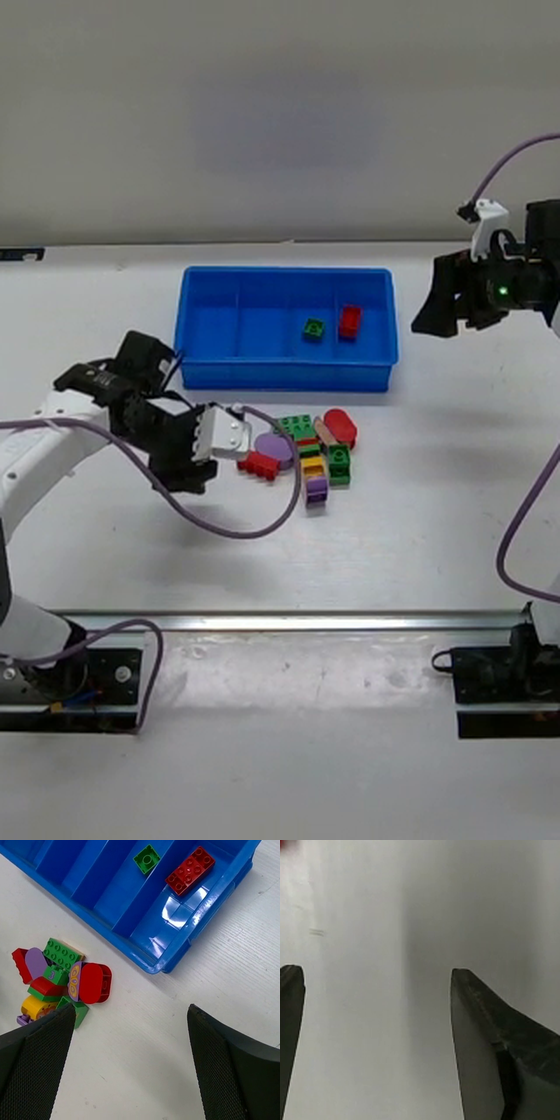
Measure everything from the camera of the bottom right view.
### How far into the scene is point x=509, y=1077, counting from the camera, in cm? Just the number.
7.7

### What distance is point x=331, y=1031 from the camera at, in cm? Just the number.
25.7

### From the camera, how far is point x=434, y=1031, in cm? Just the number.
25.6

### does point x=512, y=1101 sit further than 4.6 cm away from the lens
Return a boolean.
True

